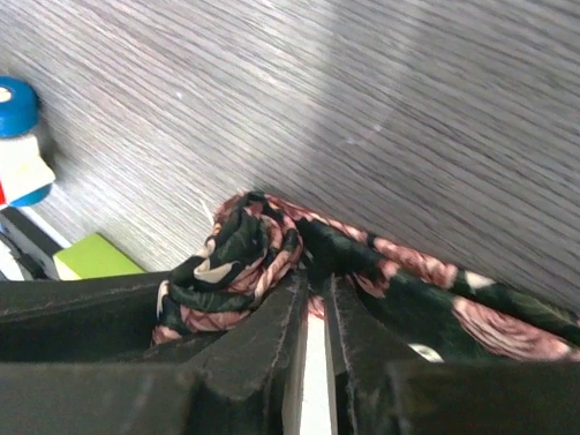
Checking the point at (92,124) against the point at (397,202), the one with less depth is the point at (397,202).
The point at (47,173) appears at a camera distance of 236 millimeters.
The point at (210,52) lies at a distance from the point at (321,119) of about 39 millimeters.
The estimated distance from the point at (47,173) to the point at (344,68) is 175 millimeters.
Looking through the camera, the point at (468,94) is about 96 millimeters away.
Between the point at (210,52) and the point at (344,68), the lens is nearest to the point at (344,68).
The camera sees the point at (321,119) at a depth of 125 millimeters.
